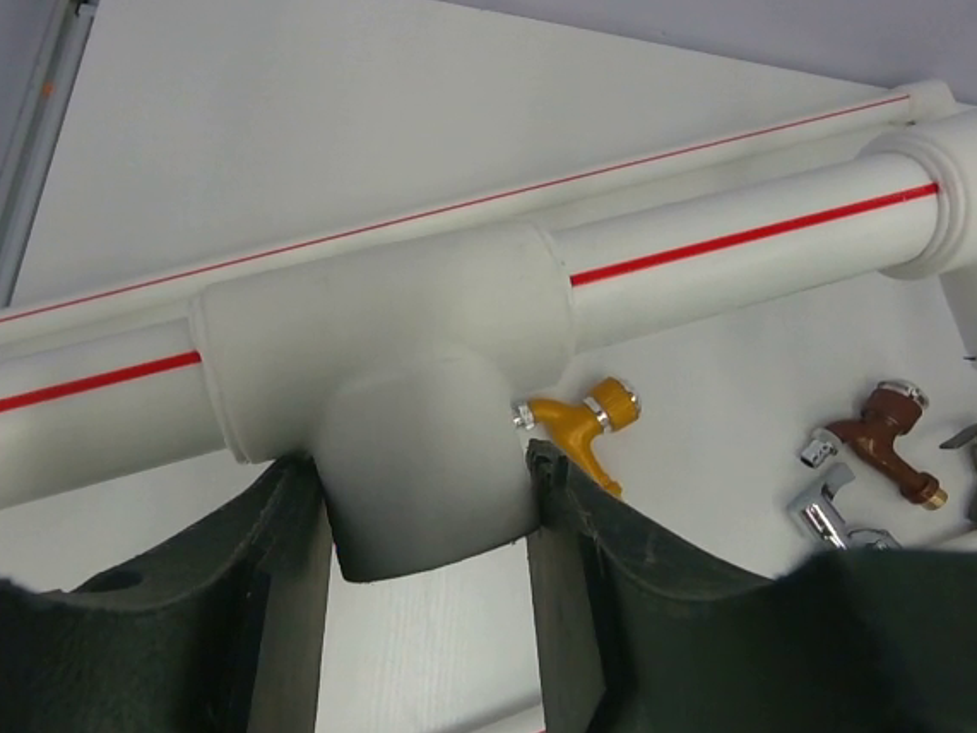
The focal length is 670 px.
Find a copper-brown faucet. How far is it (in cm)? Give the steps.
Position in the image: (897, 405)
Endpoints: (878, 468), (909, 384)
Size in pixels = sqrt((909 - 878)^2 + (468 - 384)^2) = 90 px
Actual size: about 7.1 cm
Depth = focal length * actual size / size in pixels = 670 * 7.1 / 90 = 52.9 cm
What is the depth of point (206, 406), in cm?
12.3
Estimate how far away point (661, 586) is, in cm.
6.9
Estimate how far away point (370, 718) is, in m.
0.457
